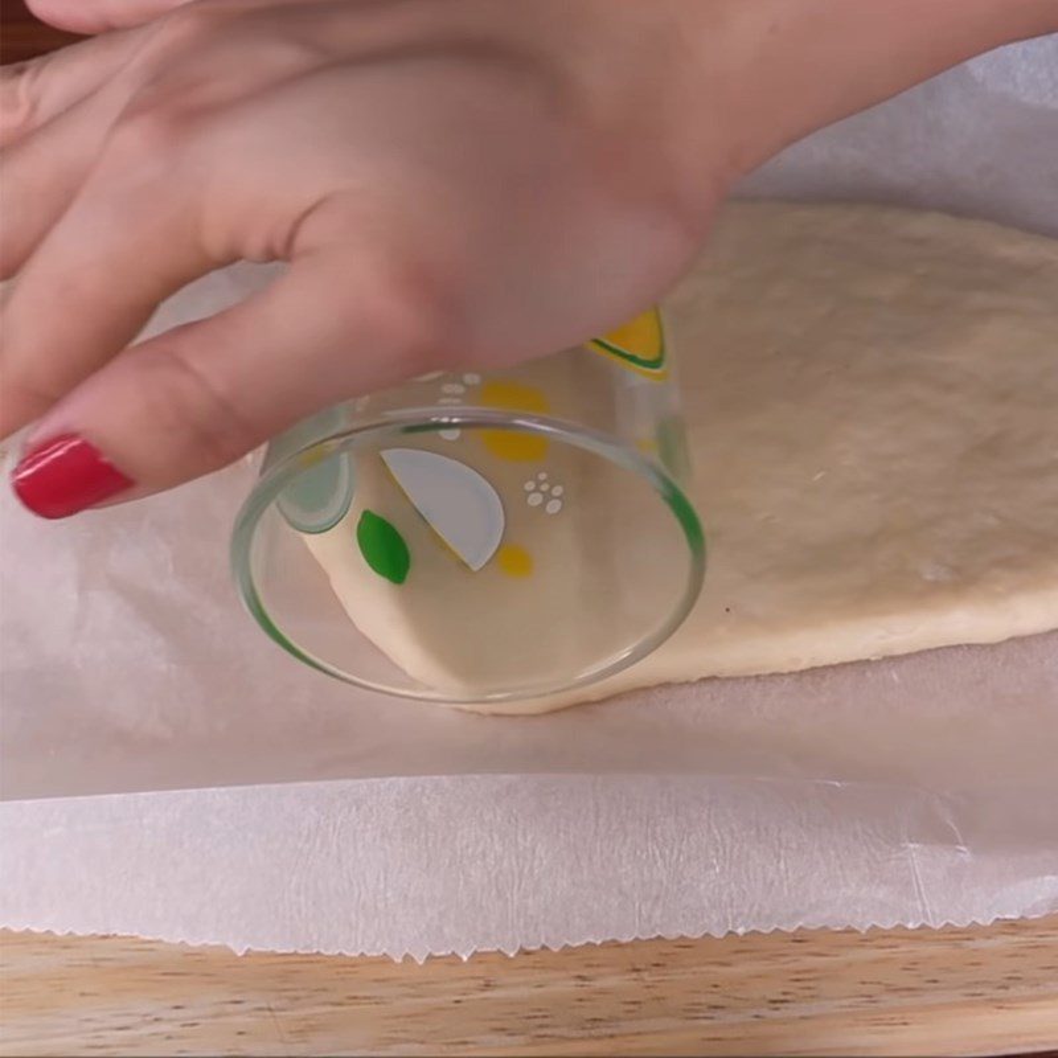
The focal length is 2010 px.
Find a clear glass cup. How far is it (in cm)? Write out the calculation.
Location: (482, 528)
Opposite edges: (240, 587), (684, 472)
Apparent size = √((684 - 240)² + (587 - 472)²) = 459 px
Physical size ≈ 8.3 cm
Distance from the camera = focal length · physical size / apparent size = 2010 · 8.3 / 459 = 36.3 cm
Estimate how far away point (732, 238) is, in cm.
43.8
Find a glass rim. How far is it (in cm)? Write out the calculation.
Location: (467, 422)
Opposite edges: (233, 529), (705, 545)
Apparent size = √((705 - 233)² + (545 - 529)²) = 472 px
Physical size ≈ 7.6 cm
Distance from the camera = focal length · physical size / apparent size = 2010 · 7.6 / 472 = 32.4 cm
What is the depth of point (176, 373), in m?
0.28
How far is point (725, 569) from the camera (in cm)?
38.4
